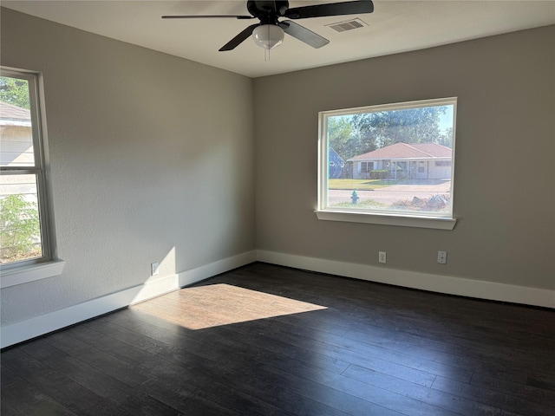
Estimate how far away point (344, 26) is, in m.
2.877
